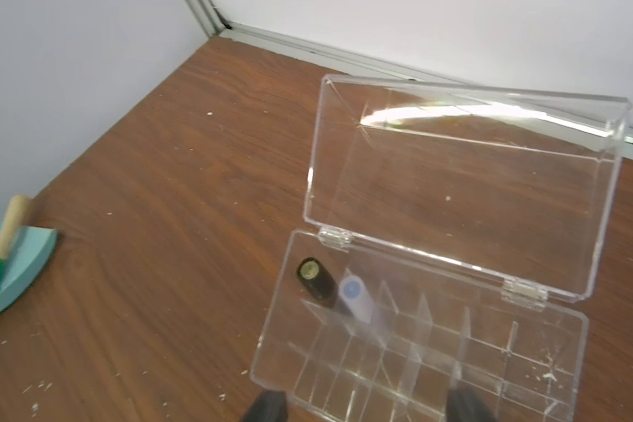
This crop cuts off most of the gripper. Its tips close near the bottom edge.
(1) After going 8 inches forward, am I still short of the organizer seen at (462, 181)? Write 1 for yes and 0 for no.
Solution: 1
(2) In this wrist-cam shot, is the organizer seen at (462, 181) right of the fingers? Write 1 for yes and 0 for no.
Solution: 1
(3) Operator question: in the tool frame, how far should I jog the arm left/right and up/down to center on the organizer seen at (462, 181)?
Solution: right 4.3 inches, down 2.5 inches
